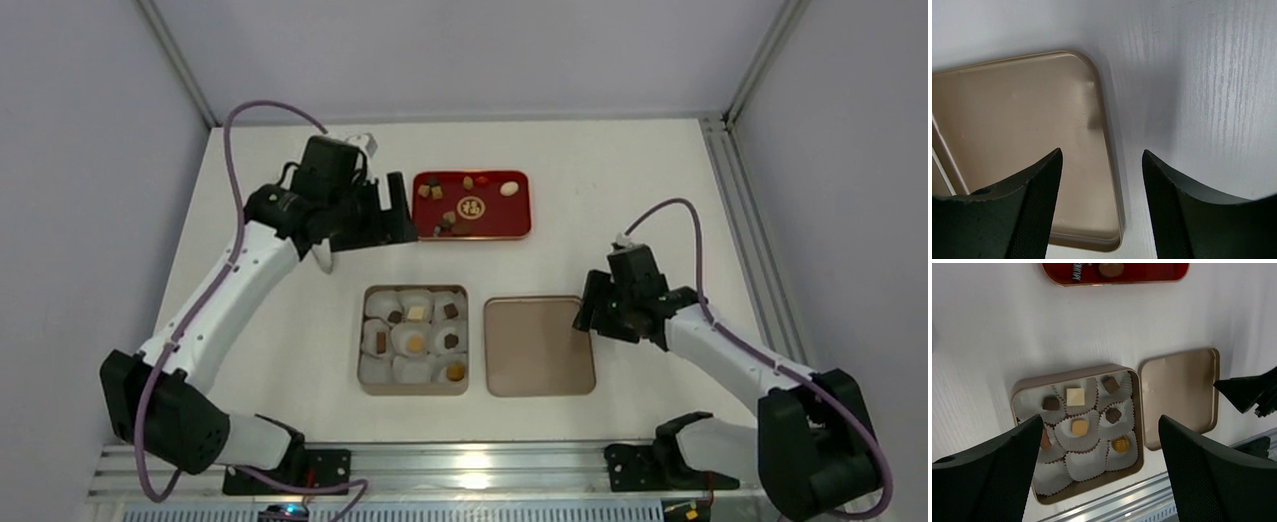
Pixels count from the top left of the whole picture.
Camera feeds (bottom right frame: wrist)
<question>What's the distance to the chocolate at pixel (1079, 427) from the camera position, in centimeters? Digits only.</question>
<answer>34.9</answer>
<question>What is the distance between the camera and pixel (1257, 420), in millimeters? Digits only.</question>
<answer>544</answer>
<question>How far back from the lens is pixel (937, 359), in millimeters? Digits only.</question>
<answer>267</answer>
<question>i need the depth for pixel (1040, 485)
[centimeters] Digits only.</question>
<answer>33.5</answer>
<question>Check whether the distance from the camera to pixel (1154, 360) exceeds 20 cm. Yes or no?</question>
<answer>Yes</answer>
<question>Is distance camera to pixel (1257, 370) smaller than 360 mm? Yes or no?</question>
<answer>No</answer>
